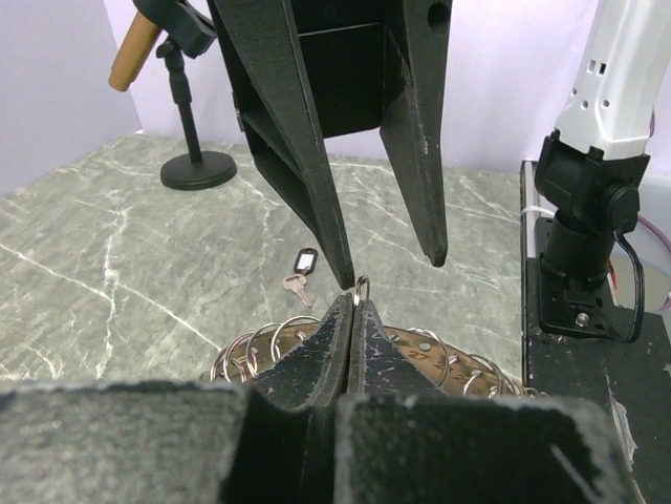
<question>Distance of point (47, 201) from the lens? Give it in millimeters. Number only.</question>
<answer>657</answer>
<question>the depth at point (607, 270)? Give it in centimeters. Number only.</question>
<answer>44.4</answer>
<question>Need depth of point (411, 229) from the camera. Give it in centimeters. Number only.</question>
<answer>55.7</answer>
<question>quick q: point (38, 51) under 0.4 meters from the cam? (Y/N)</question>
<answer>N</answer>
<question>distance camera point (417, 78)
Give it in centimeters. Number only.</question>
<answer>14.5</answer>
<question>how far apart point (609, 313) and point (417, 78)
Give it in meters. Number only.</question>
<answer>0.365</answer>
